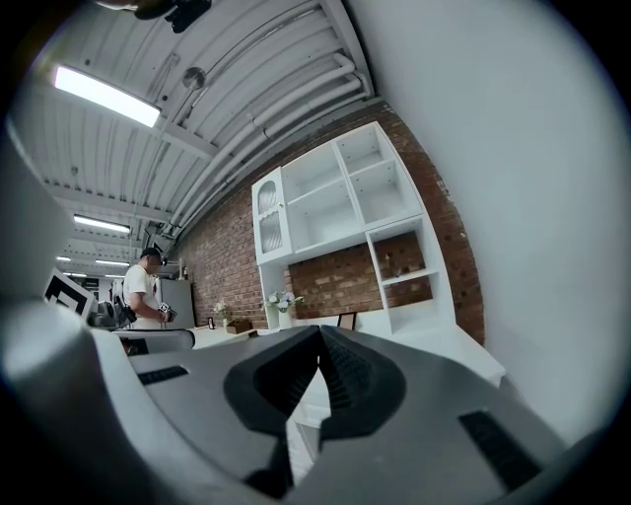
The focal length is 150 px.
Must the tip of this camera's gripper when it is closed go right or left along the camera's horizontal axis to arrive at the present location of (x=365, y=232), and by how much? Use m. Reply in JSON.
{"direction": "right", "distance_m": 0.223}

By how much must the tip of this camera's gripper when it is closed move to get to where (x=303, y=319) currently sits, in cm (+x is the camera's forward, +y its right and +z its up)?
(99.1, -11.5, -45.5)

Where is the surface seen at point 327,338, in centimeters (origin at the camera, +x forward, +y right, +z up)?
(9.4, 0.6, -5.9)

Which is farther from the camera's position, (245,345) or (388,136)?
(388,136)

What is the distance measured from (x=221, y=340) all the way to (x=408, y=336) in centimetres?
133.5

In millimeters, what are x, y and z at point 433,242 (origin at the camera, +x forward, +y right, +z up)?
(542, 484, 48)

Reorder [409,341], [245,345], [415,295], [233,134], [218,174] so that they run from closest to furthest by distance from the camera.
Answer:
[245,345]
[409,341]
[415,295]
[233,134]
[218,174]

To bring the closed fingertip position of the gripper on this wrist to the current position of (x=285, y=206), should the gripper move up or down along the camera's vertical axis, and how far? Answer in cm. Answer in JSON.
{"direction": "up", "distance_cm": 34.1}

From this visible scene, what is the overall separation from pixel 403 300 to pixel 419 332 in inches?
11.73

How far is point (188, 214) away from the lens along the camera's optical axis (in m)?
2.036

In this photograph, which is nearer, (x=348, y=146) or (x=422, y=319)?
(x=422, y=319)

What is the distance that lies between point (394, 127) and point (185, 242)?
3736mm

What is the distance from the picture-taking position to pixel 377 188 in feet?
2.900

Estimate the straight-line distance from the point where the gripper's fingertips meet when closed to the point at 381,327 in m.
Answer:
0.747

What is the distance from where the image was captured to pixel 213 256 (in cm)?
179.6

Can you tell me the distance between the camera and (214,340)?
1.011m

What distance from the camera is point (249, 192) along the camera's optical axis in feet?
5.139

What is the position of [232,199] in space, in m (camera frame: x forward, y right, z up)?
(1.739, -1.139, 0.707)

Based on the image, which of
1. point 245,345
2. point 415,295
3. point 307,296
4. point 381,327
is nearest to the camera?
point 245,345

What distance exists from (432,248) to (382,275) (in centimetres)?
37.4

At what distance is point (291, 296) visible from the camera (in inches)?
34.68

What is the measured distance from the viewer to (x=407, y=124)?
84.9 cm

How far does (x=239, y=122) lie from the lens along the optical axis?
1.209 m

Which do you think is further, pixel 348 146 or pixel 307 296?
pixel 307 296

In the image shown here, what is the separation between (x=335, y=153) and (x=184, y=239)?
337.2cm

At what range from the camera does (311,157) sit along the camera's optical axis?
3.016 ft

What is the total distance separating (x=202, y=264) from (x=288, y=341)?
256.9 cm
